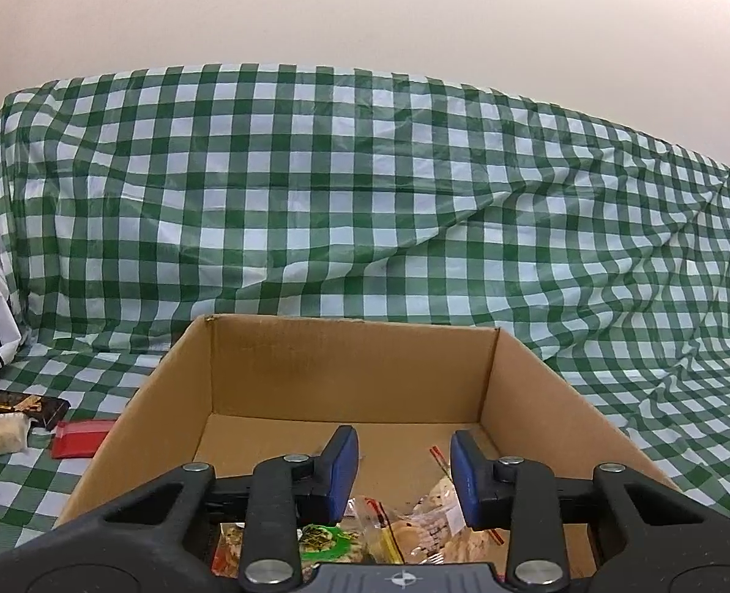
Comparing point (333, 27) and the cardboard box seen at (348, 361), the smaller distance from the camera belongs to the cardboard box seen at (348, 361).
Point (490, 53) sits 0.733 m from the camera.
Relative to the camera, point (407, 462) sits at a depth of 0.370 m.
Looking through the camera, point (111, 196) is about 0.555 m away.
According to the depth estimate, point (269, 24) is 0.674 m from the camera.
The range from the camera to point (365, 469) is 0.358 m.
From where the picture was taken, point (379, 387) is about 0.419 m away.
